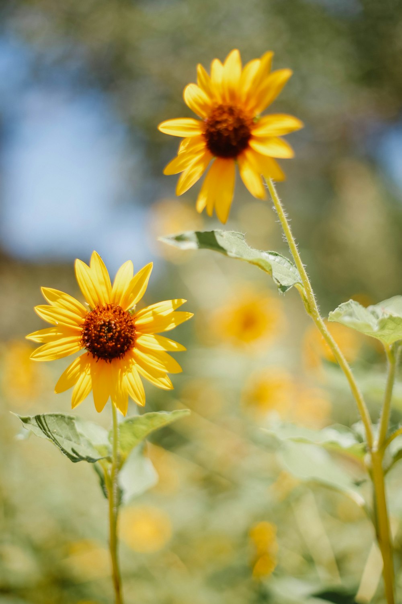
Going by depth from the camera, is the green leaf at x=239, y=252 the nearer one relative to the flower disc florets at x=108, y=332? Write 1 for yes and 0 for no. 1
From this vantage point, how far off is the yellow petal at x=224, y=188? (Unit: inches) 10.6 inches.
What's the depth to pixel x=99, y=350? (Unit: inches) 11.1 inches.
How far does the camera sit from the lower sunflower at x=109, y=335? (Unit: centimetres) 27.8 centimetres.
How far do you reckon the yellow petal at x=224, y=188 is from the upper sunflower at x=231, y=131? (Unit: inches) 1.0 inches.
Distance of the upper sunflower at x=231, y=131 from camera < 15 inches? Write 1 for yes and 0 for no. 1
